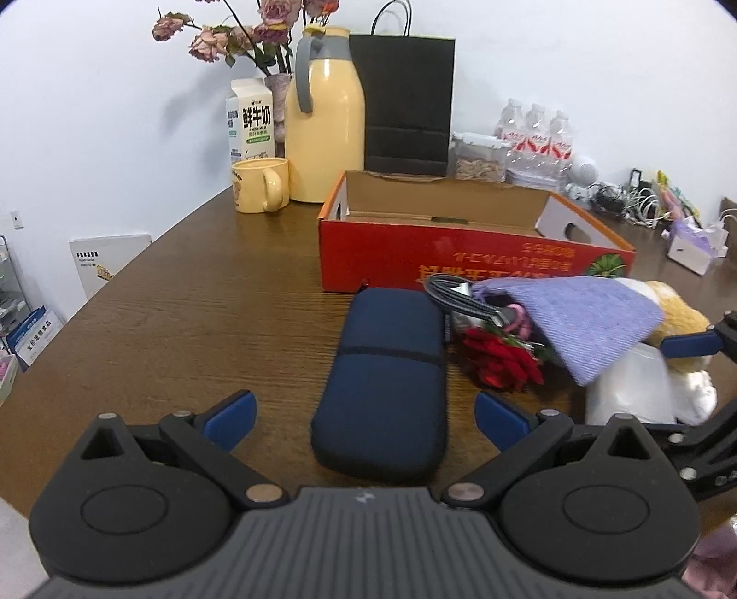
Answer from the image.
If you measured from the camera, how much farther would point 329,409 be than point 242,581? around 14.4 centimetres
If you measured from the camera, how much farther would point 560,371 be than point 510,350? around 3.7 centimetres
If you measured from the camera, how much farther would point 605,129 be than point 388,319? around 41.6 centimetres
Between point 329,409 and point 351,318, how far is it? around 7.4 centimetres
